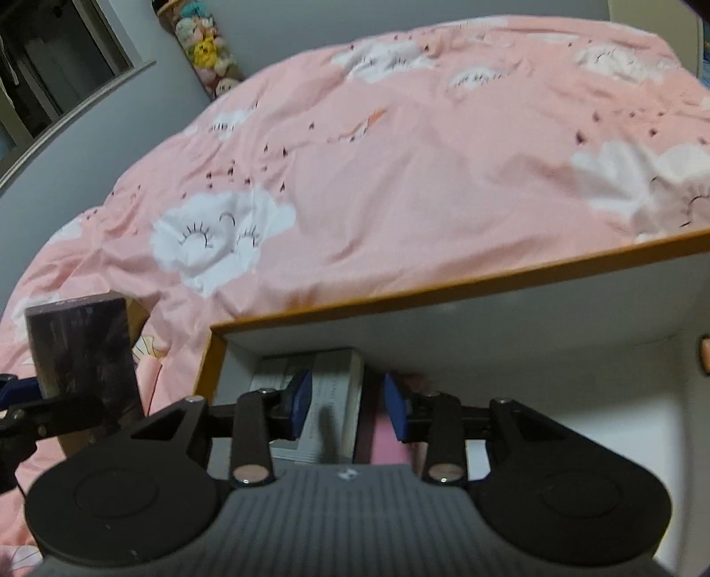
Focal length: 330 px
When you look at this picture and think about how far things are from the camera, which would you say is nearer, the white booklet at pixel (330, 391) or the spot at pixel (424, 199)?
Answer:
The white booklet at pixel (330, 391).
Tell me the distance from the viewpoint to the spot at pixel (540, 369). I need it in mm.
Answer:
195 millimetres.
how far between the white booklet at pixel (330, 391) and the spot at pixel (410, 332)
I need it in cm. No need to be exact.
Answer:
6 centimetres.
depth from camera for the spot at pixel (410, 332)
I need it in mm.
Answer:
172 millimetres.
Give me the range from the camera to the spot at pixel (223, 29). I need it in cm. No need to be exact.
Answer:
149 centimetres.
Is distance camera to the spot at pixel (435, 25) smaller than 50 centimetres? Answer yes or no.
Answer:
No.
